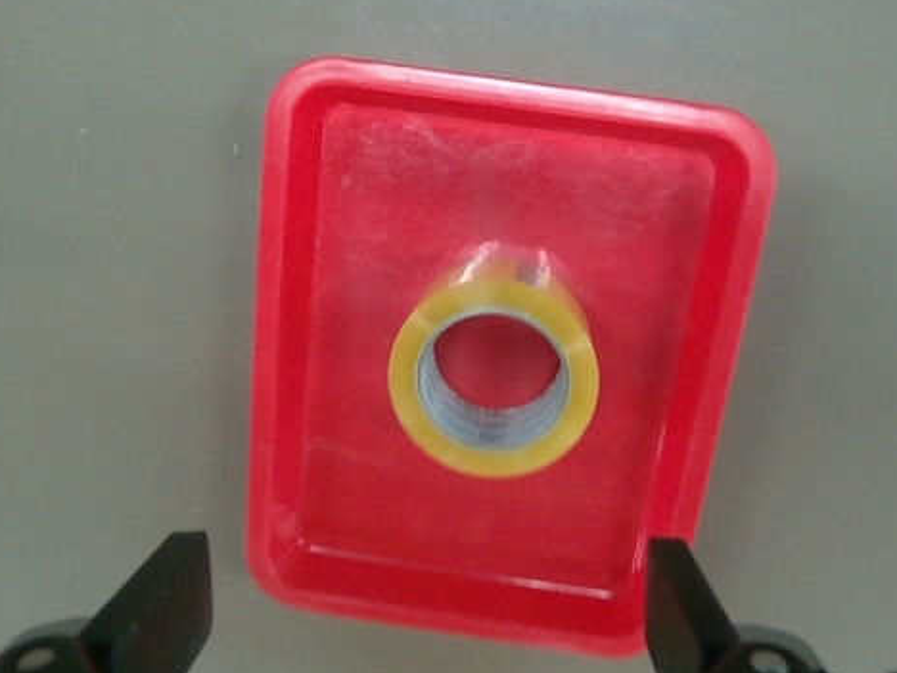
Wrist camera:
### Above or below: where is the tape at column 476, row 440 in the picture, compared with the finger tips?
above

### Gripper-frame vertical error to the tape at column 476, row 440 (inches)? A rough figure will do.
down by 2

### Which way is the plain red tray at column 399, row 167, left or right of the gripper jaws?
left

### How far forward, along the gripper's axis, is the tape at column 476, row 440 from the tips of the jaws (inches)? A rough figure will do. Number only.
10

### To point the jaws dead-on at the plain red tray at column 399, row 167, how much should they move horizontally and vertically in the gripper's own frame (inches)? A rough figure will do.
left by 1; up by 4

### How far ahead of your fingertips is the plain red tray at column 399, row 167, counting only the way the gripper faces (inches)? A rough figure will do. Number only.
11

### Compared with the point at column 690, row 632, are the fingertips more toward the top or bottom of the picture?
top

